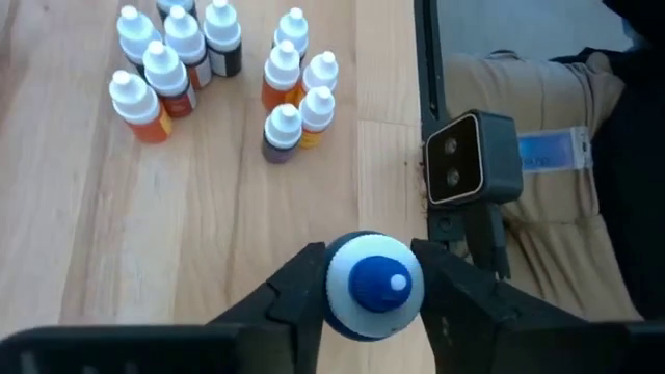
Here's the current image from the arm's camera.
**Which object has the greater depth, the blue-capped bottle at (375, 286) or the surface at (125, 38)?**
the surface at (125, 38)

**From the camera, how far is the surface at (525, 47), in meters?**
1.322 m

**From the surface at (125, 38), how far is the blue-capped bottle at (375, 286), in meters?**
0.149 m

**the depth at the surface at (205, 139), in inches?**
7.2 in

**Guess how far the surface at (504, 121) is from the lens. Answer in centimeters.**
17.2 cm

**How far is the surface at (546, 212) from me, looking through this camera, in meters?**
0.492 m

